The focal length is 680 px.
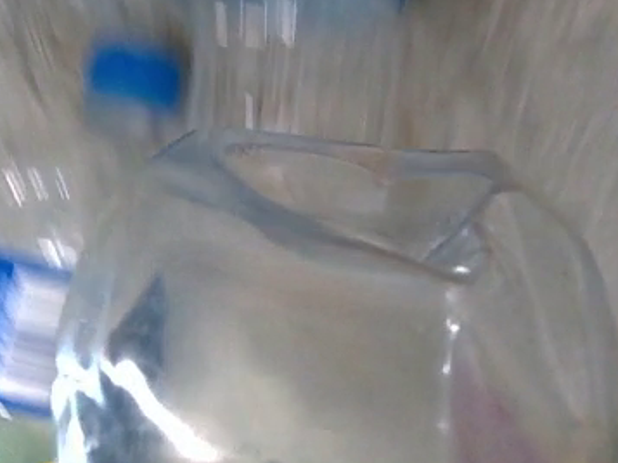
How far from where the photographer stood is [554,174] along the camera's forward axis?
214 millimetres

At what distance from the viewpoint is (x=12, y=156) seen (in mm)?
257

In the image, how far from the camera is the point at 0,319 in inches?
7.51

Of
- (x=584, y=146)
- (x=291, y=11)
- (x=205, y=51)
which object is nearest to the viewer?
(x=291, y=11)

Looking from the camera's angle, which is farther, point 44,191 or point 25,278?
point 44,191

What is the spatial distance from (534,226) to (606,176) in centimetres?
2.8

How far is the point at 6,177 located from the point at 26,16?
6.4 centimetres

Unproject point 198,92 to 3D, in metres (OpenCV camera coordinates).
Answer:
(-0.040, -0.050, 0.242)

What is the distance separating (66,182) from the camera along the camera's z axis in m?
0.250

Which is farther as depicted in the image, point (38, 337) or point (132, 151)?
point (132, 151)

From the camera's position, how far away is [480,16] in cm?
22.1

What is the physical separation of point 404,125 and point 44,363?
133 mm

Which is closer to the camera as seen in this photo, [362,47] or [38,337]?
[38,337]

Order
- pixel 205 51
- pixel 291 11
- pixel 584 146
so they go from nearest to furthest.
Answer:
pixel 291 11 < pixel 584 146 < pixel 205 51

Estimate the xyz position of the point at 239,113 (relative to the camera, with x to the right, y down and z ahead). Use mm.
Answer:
(-25, -42, 238)

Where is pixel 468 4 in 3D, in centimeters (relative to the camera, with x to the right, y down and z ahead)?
(5.3, -7.5, 22.2)

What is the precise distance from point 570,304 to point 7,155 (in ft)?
0.683

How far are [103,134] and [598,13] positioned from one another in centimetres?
17.5

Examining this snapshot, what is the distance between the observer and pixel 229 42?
0.241 meters

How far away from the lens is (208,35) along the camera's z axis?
0.797 ft

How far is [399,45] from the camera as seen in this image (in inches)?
8.94

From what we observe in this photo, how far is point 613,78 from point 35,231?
0.682 feet

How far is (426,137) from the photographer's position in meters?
0.223
